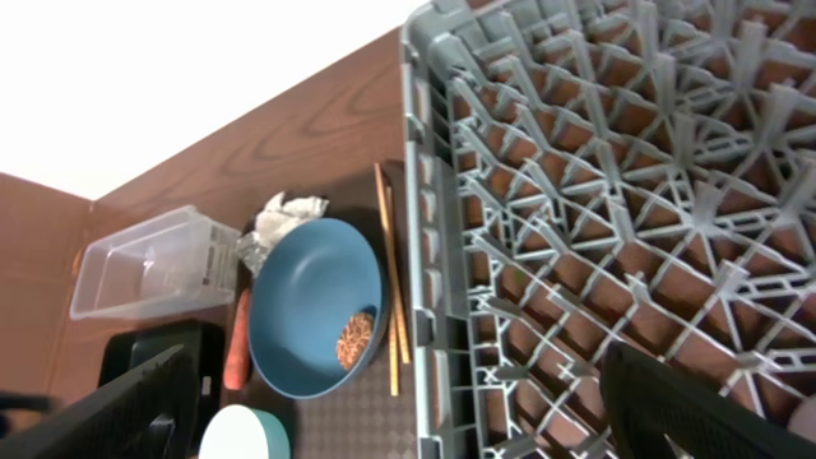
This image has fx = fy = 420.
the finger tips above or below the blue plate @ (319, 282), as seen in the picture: Below.
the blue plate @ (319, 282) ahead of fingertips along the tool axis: 380 mm.
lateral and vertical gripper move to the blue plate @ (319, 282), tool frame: 111 mm left, 213 mm down.
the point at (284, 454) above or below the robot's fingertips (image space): Below.
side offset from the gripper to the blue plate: 111 mm left.
